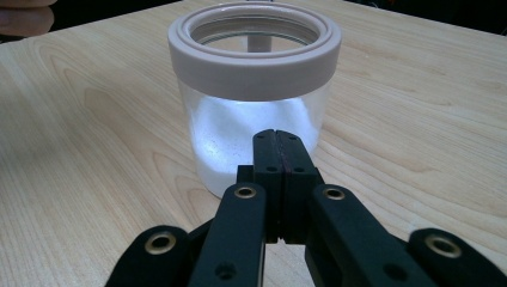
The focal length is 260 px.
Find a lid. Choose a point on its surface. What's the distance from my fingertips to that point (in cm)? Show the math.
Where the fingertips would meet: pixel (273, 158), depth ≈ 11.2 cm
Lid: pixel (256, 43), depth ≈ 15.3 cm
Ahead = object depth − fingertip depth = 15.3 − 11.2 = 4.1 cm
Right of the fingertips ≈ -0.7 cm
Down from the fingertips ≈ -6.5 cm
Distance = √(ahead² + right² + down²) = √(4.1² + (-0.7)² + (-6.5)²) = 7.7 cm
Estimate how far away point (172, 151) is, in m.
0.190
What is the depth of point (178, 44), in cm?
10.5
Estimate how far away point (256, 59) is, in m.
0.094
